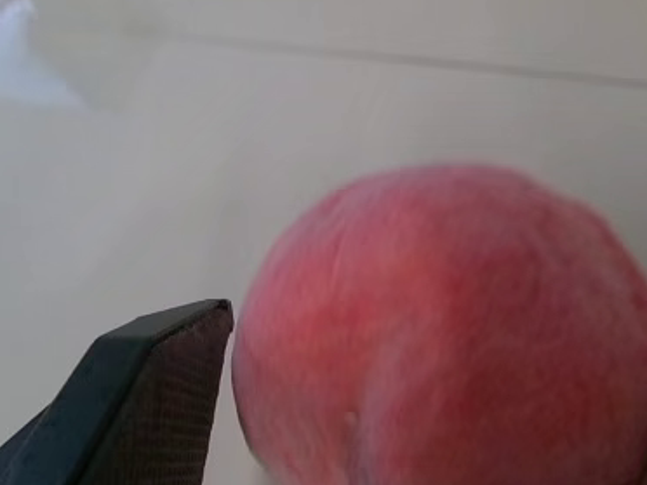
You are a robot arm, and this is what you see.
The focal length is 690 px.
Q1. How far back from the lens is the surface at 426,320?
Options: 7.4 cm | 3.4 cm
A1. 7.4 cm

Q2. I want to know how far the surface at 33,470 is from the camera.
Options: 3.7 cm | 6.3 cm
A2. 6.3 cm

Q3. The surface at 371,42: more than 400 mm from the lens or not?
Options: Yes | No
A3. No

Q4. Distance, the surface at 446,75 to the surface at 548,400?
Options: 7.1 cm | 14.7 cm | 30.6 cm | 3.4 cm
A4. 14.7 cm

